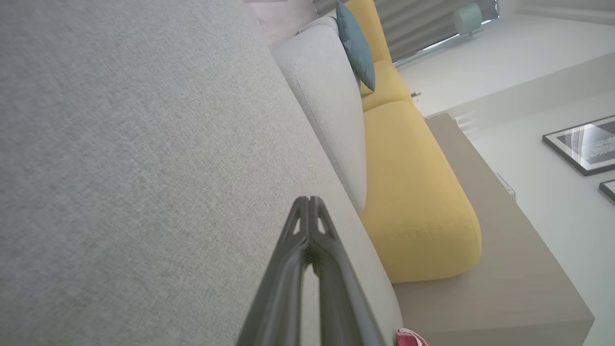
What's nearer the camera in this picture, the spot at (x=104, y=317) or the spot at (x=160, y=178)?

The spot at (x=104, y=317)

How far does the camera sit from the spot at (x=431, y=330), in millimeters?

765mm

is the spot at (x=96, y=42) nearer to camera compared to the spot at (x=257, y=268)
(yes/no)

Yes

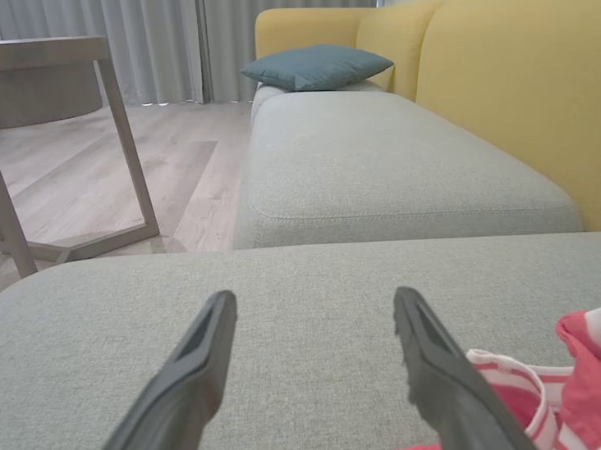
What's nearer the camera in this picture, the spot at (x=73, y=184) or the spot at (x=68, y=256)?

The spot at (x=68, y=256)

How far does the camera sit from the blue pillow at (x=316, y=67), in millimeters?

1622mm

is the spot at (x=94, y=434) nearer to camera compared to the spot at (x=442, y=293)
(yes/no)

Yes

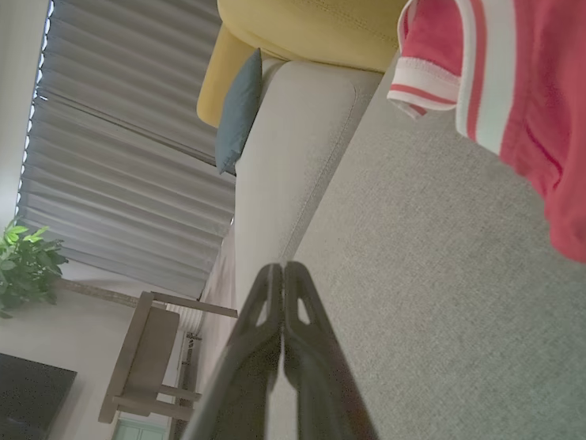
What's nearer the camera in this picture, the spot at (x=497, y=279) or the spot at (x=369, y=168)?

The spot at (x=497, y=279)

How far does the camera sit from the spot at (x=453, y=423), in millimeters?

175mm

is the spot at (x=11, y=70) nearer to camera compared to the spot at (x=168, y=331)
(yes/no)

No

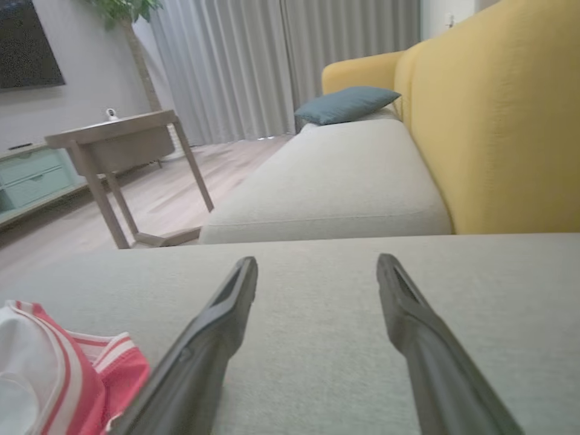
What's nearer the camera in this picture, the spot at (x=214, y=155) or the garment at (x=17, y=369)?

The garment at (x=17, y=369)

How far does the camera sit from the spot at (x=123, y=348), in millimeters?

229mm

is the spot at (x=552, y=33) nearer to camera compared to the spot at (x=102, y=241)
(yes/no)

Yes

